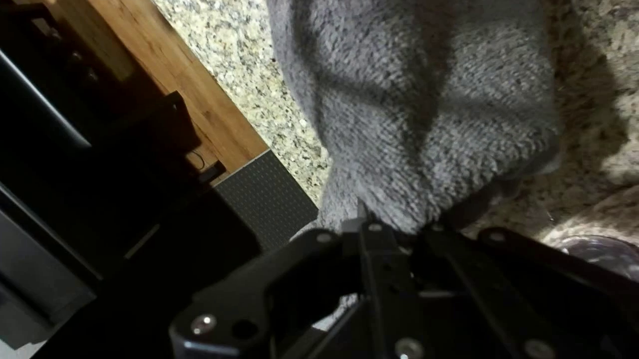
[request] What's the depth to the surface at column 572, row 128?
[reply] approx. 30.9 cm
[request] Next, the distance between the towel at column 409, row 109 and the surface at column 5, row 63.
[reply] approx. 123.0 cm
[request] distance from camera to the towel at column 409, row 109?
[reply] approx. 14.2 cm
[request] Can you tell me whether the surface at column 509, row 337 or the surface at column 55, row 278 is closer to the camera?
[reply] the surface at column 509, row 337
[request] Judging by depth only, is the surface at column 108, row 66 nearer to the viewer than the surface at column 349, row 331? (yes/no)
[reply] no
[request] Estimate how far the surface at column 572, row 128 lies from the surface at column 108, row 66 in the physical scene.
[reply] approx. 163.3 cm
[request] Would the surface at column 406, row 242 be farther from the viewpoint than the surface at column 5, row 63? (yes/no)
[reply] no
